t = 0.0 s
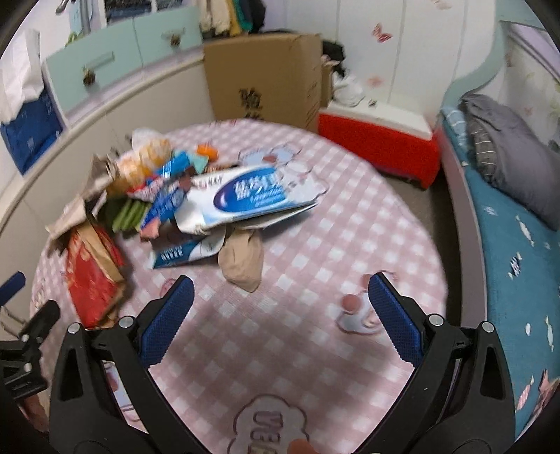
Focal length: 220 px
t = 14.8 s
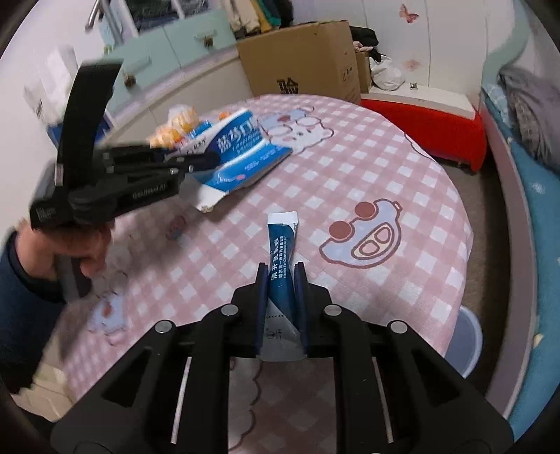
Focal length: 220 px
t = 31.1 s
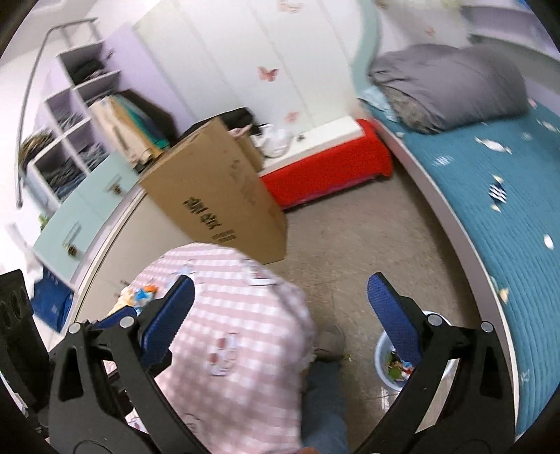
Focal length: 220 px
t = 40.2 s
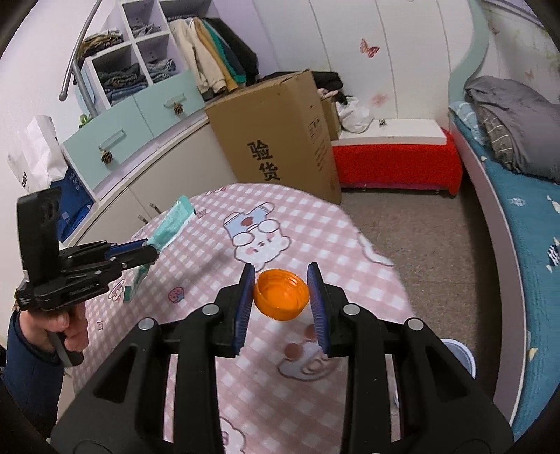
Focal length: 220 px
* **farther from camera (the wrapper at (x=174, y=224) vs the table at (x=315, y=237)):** the table
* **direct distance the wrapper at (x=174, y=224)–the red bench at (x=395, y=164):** 1192 millimetres
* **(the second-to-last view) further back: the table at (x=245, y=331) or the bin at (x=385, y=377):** the bin
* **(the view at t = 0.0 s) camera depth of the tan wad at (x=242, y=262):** 160 millimetres
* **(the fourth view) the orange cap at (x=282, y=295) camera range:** 114 millimetres
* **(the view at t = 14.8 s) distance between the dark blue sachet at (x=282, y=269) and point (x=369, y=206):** 81 millimetres
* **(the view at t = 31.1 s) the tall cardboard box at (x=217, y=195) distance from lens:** 986 millimetres
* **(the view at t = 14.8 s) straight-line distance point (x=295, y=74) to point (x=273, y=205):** 828 millimetres
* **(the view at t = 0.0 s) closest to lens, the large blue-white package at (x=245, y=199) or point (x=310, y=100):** the large blue-white package at (x=245, y=199)
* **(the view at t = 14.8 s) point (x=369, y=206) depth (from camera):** 152 millimetres
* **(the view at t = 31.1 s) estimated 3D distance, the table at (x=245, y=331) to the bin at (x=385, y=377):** 468 millimetres
